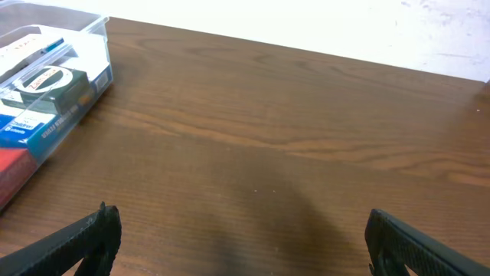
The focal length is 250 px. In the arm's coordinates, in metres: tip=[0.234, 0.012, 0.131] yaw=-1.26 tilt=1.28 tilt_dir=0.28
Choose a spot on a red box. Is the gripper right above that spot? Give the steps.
Red box: at (17, 162)
Going straight down, the gripper lands: below the picture
Offset right in the picture ≈ -0.202 m
Offset up in the picture ≈ 0.109 m
Picture right, in the arm's axes = (cos(yaw), sin(yaw)) = (cos(-1.26), sin(-1.26)) = (0.306, -0.952)
Picture up, in the arm's axes = (-sin(yaw), cos(yaw)) = (0.952, 0.306)
Move = offset right × picture right + offset up × picture up = -0.202 × (0.306, -0.952) + 0.109 × (0.952, 0.306) = (0.042, 0.226) m
New position = tip + move = (0.234, 0.012) + (0.042, 0.226) = (0.276, 0.238) m
Distance to move = √(0.042² + 0.226²) = 0.230 m
Lined up (within 0.02 m)? 0.230 ≥ 0.02, so no
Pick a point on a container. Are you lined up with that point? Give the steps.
Container: at (55, 61)
Going straight down, the gripper lands: below the picture
Offset right in the picture ≈ -0.244 m
Offset up in the picture ≈ 0.262 m
Picture right, in the arm's axes = (cos(yaw), sin(yaw)) = (cos(-1.26), sin(-1.26)) = (0.306, -0.952)
Picture up, in the arm's axes = (-sin(yaw), cos(yaw)) = (0.952, 0.306)
Move = offset right × picture right + offset up × picture up = -0.244 × (0.306, -0.952) + 0.262 × (0.952, 0.306) = (0.175, 0.312) m
New position = tip + move = (0.234, 0.012) + (0.175, 0.312) = (0.409, 0.324) m
Distance to move = √(0.175² + 0.312²) = 0.358 m
Lined up (within 0.02 m)? 0.358 ≥ 0.02, so no
